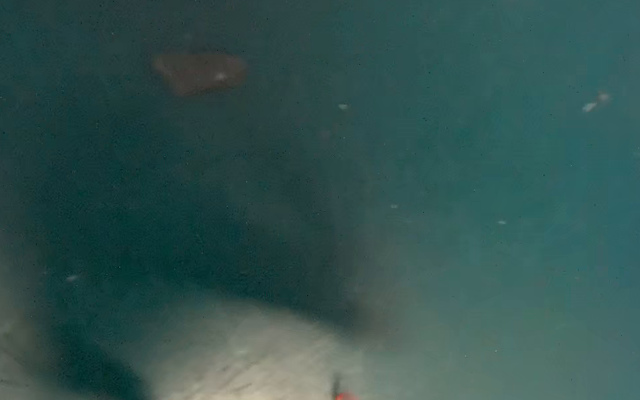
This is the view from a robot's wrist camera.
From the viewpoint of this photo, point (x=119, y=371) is 0.094 m away.
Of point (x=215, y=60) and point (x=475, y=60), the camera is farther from point (x=475, y=60).
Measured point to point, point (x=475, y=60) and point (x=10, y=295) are 0.112 m apart.
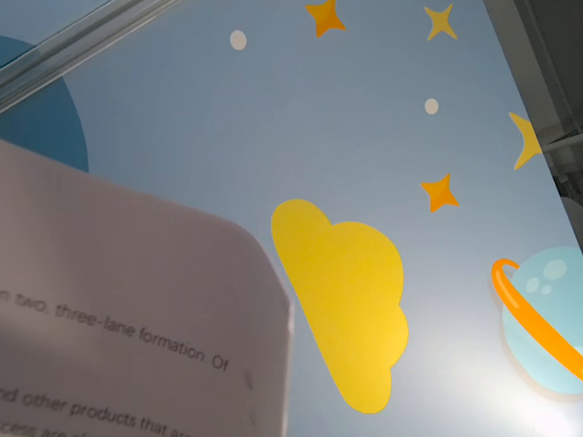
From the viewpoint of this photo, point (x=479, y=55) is 0.693 m away.
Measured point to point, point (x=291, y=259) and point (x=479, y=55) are 0.401 m apart.
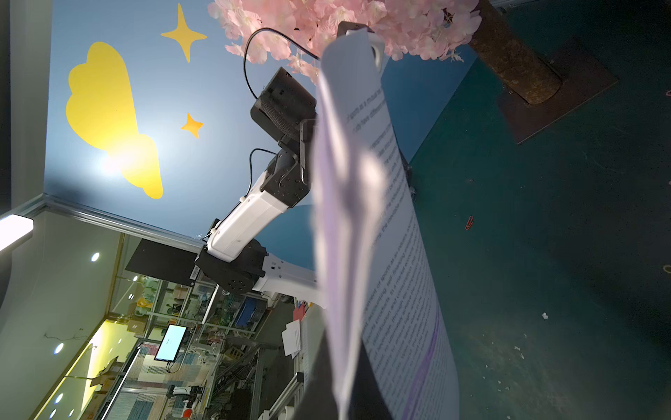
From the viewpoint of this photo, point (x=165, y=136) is 0.675 m away.
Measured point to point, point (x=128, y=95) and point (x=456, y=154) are 0.863 m apart.
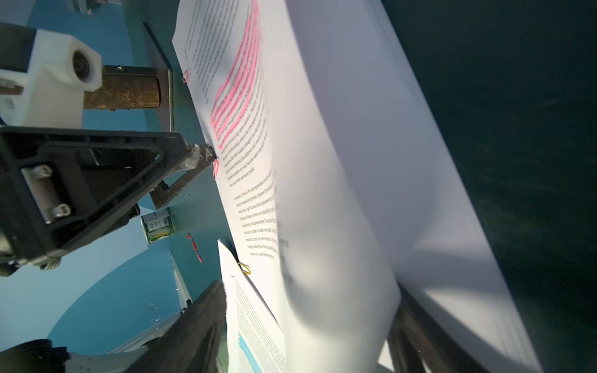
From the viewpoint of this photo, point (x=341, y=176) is 0.101 m away.
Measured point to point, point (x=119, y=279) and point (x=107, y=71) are 0.692 m apart.
